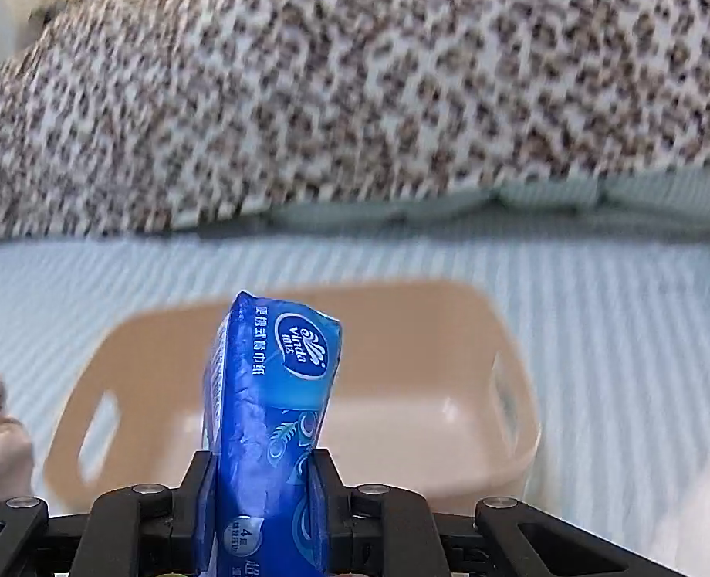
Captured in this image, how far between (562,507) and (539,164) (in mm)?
393

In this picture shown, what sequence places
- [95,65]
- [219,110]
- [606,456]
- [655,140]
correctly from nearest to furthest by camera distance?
[606,456] < [655,140] < [219,110] < [95,65]

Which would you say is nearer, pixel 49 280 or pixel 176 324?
pixel 176 324

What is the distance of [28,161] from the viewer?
2.536ft

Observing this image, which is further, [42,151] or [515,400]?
[42,151]

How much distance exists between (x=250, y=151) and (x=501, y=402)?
44.3 cm

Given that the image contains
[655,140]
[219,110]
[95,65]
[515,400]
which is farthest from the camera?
[95,65]

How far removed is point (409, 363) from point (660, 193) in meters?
0.41

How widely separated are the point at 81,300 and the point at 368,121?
414 millimetres

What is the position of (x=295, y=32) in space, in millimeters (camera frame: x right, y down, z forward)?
(-60, -301, 630)

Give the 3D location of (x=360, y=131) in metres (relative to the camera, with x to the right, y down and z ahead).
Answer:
(0.009, -0.180, 0.652)

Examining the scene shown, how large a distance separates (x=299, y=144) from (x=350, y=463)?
39.0cm

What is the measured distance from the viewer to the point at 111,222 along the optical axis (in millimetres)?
783

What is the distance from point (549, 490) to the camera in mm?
394

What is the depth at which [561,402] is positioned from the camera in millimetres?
467

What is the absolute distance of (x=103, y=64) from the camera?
2.423ft

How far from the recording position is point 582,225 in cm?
72.4

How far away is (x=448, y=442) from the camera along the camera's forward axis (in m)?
0.45

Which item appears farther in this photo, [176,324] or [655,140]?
[655,140]

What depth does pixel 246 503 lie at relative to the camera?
0.11m

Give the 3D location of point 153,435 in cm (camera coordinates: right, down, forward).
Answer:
(-17.1, 12.6, 46.4)

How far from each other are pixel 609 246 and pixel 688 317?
0.16 meters

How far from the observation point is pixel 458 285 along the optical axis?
0.44 metres
